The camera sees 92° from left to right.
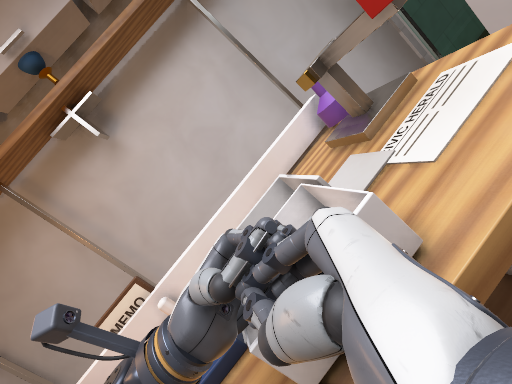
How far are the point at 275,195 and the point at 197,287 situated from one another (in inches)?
12.68

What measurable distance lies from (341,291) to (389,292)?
0.020 m

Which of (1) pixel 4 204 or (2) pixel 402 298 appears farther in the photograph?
(1) pixel 4 204

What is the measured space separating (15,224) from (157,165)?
100.4 cm

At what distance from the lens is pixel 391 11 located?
0.324m

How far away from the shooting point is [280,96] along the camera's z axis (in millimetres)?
1961

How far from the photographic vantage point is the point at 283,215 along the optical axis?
37.6 centimetres

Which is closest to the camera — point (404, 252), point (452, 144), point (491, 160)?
point (404, 252)

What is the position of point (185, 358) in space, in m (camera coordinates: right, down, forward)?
(-0.058, 0.137, 0.203)

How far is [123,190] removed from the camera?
1.785 meters

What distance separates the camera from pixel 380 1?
0.976ft

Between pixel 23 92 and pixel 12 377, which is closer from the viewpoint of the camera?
pixel 23 92

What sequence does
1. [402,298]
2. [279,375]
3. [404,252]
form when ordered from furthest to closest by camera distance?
[279,375] → [404,252] → [402,298]

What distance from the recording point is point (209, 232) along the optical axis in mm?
745

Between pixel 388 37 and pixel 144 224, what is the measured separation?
252.6 cm

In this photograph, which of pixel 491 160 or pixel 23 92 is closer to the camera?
pixel 491 160

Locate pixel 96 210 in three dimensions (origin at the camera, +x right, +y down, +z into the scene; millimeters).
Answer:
(-1140, 132, 1760)

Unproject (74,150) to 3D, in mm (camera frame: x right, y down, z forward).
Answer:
(-1255, -287, 1703)

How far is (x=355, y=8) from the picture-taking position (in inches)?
79.85

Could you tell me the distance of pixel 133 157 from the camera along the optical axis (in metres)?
1.781

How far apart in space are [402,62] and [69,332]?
2724 mm

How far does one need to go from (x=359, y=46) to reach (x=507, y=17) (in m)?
1.463

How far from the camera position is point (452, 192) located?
256 millimetres
